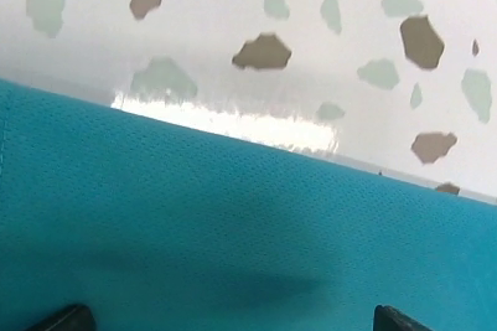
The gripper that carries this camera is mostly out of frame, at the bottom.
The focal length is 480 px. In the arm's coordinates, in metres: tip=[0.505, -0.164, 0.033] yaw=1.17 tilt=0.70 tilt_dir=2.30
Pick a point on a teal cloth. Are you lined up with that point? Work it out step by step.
Teal cloth: pixel (224, 233)
Where the gripper would land if lowered vertically: (222, 306)
Gap right in the image ≈ 0.001 m
Gap up in the image ≈ 0.023 m
Image right, in the arm's axes = (cos(yaw), sin(yaw)) = (cos(1.17), sin(1.17)) = (0.390, 0.921)
Image up, in the arm's axes = (-sin(yaw), cos(yaw)) = (-0.921, 0.390)
Move = gap right × image right + gap up × image up = 0.001 × (0.390, 0.921) + 0.023 × (-0.921, 0.390) = (-0.021, 0.010) m
New position = tip + move = (0.505, -0.164) + (-0.021, 0.010) = (0.484, -0.154) m
Distance to move = √((-0.021)² + 0.010²) = 0.023 m
Lined up (within 0.02 m)? 0.023 ≥ 0.02, so no
